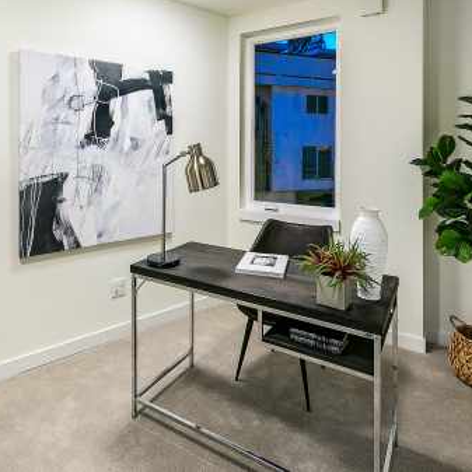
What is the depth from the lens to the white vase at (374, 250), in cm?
175.1
